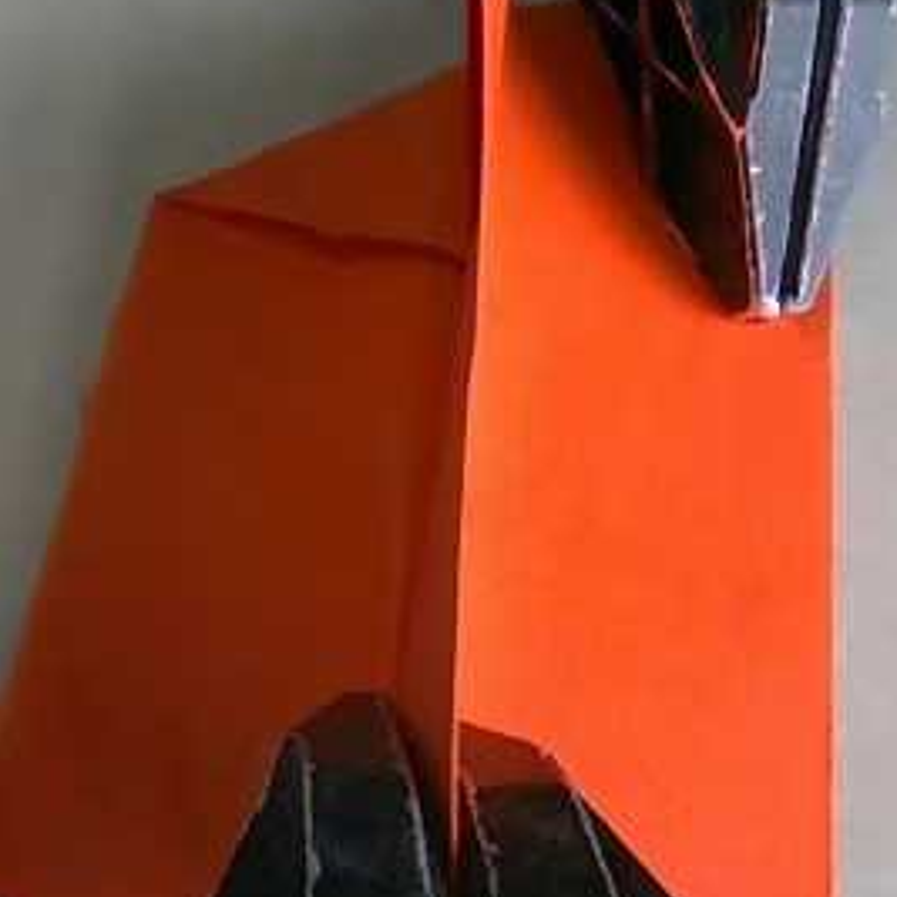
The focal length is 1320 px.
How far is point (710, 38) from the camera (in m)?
0.123
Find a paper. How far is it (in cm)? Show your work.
Position in the image: (357, 498)
Edges: (92, 398), (828, 568)
Span in the image = sqrt((828 - 92)^2 + (568 - 398)^2) = 755 px
Physical span: about 7.5 cm
Depth = focal length * physical span / span in the image = 1320 * 7.5 / 755 = 13.1 cm
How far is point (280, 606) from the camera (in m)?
0.118
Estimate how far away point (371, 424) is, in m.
0.123
